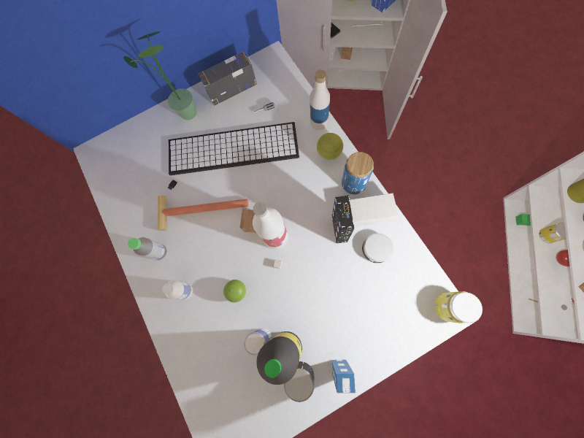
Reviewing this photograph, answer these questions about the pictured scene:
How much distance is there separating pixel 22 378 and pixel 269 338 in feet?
5.480

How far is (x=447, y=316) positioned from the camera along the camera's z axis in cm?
82.3

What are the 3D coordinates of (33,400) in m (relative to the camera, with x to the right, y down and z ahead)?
(-1.329, 0.934, 1.635)

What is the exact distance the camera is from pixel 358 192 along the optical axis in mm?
976

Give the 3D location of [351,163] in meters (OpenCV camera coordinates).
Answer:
(0.163, -0.151, 0.868)

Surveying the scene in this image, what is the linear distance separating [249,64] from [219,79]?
110mm

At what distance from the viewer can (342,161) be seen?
1.030 meters

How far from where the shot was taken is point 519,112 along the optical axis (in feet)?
6.141

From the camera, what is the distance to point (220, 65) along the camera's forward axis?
3.412 feet

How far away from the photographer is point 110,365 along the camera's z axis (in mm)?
1655

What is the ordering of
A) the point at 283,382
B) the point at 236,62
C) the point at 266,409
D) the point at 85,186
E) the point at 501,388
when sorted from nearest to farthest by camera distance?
the point at 283,382 → the point at 266,409 → the point at 236,62 → the point at 501,388 → the point at 85,186

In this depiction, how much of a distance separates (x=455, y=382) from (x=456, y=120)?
4.689 ft

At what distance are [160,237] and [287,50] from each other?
49.98 inches

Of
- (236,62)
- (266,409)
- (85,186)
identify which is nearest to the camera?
(266,409)

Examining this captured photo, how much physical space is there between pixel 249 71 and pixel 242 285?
0.698 metres

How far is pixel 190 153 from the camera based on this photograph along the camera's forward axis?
1.057 meters

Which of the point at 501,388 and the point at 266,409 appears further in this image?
the point at 501,388

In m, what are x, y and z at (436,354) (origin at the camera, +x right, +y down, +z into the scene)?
(0.710, 0.667, 1.563)

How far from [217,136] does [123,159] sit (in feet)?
1.104

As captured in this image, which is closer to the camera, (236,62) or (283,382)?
(283,382)

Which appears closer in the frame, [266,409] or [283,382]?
[283,382]

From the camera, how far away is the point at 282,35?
1626mm

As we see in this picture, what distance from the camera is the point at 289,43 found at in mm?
1672
